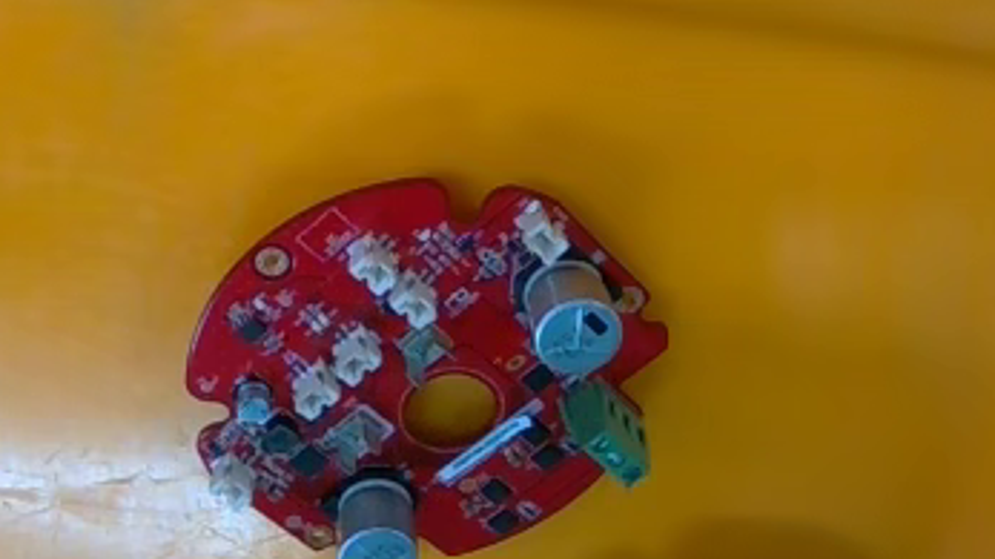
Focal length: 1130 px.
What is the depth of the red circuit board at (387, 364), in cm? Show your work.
True size ≈ 8.7 cm
Edge pixels: (191, 352), (623, 379)
Apparent size = √((623 − 191)² + (379 − 352)²) = 433 px
Depth = focal length × true size ÷ apparent size = 1130 × 8.7 ÷ 433 = 22.7 cm
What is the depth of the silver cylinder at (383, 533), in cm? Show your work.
True size ≈ 1.5 cm
Edge pixels: (339, 533), (414, 533)
Apparent size = 414 − 339 = 75 px
Depth = focal length × true size ÷ apparent size = 1130 × 1.5 ÷ 75 = 22.6 cm
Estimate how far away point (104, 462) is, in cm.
24.2
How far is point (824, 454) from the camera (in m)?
0.24
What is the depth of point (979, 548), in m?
0.24
